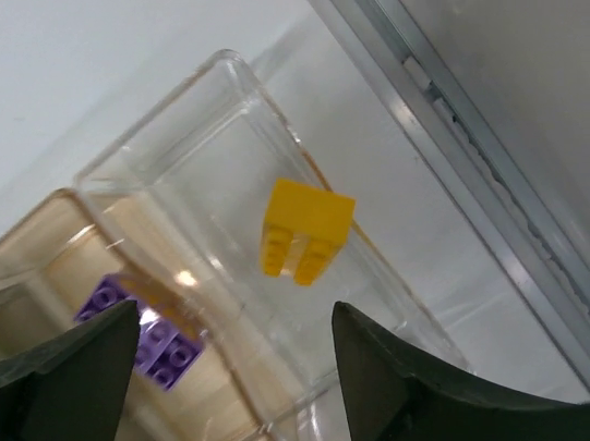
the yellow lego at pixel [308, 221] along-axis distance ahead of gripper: 3 centimetres.
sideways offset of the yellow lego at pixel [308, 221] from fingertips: Right 3 centimetres.
